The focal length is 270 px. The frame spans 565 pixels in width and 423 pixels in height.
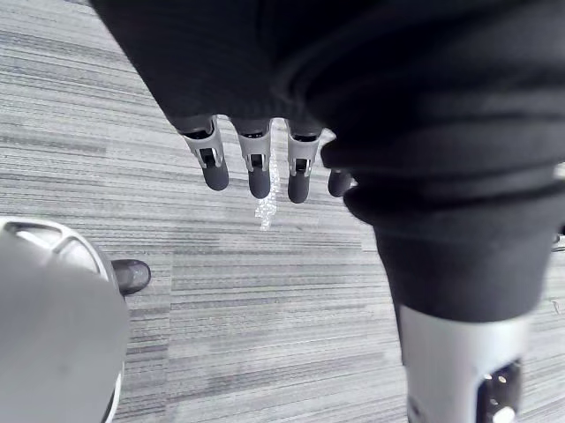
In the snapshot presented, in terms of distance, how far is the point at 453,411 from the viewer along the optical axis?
2.70 inches

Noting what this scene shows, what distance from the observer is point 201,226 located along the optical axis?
52.4cm

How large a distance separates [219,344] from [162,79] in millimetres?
536

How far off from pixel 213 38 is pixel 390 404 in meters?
0.797

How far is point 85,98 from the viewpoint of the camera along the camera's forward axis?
1.641 feet

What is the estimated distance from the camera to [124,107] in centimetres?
51.8

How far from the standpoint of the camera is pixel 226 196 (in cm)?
54.6

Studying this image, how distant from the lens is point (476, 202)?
0.182 feet

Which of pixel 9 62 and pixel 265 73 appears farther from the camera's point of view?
pixel 9 62

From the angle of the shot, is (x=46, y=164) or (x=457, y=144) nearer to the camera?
(x=457, y=144)

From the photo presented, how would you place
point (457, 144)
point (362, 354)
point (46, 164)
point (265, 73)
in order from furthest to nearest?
point (362, 354) > point (46, 164) > point (265, 73) > point (457, 144)

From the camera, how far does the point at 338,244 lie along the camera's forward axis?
64.5 cm

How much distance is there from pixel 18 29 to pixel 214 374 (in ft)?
2.411

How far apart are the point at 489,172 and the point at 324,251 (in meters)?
0.583

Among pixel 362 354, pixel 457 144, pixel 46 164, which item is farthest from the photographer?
pixel 362 354

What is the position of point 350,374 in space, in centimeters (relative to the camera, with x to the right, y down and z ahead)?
(14.0, 34.7, 61.6)

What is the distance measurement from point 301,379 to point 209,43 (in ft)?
2.084

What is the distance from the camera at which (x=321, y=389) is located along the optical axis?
58.7 centimetres

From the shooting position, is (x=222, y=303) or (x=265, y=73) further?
(x=222, y=303)

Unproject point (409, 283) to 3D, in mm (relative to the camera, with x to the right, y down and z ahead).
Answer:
(32, 16, 71)

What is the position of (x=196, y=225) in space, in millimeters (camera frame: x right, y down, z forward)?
(-180, 7, 521)

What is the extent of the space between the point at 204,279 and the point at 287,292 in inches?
6.94

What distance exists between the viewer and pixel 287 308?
0.582m
